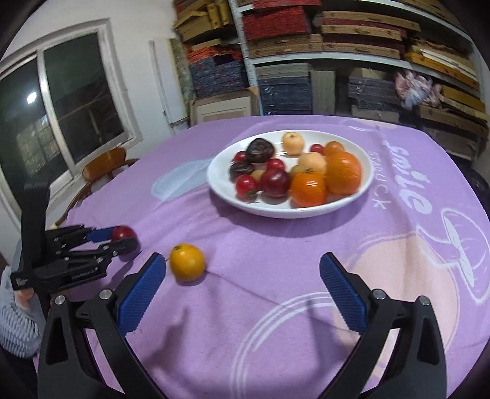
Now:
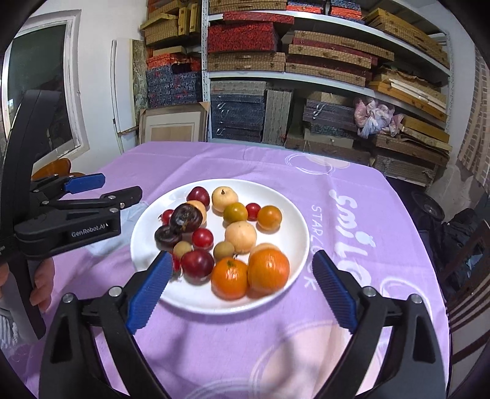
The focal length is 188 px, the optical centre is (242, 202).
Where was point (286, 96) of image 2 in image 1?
[330, 75]
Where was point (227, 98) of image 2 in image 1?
[273, 81]
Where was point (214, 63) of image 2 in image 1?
[255, 49]
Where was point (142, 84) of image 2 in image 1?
[187, 78]
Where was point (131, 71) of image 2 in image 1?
[174, 67]
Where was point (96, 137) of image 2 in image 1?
[148, 129]
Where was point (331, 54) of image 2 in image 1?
[363, 30]
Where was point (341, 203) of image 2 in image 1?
[394, 151]
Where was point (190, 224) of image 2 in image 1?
[264, 153]
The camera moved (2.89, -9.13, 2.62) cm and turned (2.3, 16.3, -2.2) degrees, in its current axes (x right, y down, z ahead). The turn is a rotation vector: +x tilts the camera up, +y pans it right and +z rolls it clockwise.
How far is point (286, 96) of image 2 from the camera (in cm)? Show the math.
Same point in image 1: (330, 75)
Lens distortion: too large to triangulate
Depth by eye ≈ 109.3 cm
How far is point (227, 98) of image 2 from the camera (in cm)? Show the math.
Same point in image 1: (273, 81)
Lens distortion: too large to triangulate
Depth by eye ≈ 119.3 cm
